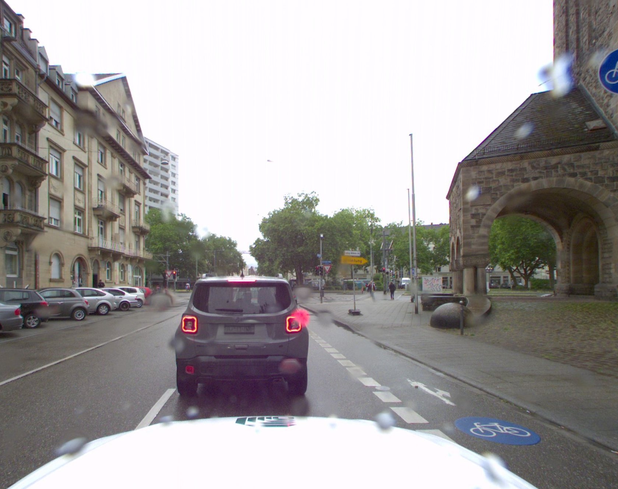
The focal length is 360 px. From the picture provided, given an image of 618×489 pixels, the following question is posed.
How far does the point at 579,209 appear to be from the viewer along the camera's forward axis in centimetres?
1876

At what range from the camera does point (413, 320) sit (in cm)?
1347

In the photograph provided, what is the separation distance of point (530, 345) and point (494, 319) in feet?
11.9

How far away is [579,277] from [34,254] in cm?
3135

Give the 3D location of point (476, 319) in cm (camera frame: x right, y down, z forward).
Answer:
(514, 238, 1194)

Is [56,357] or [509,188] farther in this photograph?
[509,188]

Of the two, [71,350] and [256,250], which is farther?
[256,250]

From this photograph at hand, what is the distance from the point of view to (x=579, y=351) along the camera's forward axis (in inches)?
313

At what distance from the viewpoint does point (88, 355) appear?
726 cm

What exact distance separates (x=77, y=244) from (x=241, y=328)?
28.4m

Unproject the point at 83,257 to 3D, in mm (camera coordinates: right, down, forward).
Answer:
(-18815, 1013, 27300)

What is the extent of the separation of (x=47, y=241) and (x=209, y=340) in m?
24.7

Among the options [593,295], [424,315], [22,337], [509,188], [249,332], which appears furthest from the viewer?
[593,295]

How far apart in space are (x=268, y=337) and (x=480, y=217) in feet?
50.7

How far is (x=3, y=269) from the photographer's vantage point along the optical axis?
17866 mm

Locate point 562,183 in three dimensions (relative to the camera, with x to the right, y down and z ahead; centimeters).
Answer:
(1022, -235, 1673)

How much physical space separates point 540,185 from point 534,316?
6906 millimetres

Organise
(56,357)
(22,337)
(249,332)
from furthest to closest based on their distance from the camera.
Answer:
1. (22,337)
2. (56,357)
3. (249,332)

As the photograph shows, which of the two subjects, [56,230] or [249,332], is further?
[56,230]

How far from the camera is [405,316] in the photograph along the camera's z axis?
602 inches

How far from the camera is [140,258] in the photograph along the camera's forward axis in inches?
1540

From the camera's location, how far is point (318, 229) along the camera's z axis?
3009 inches

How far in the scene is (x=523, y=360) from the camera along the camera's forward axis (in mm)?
7208
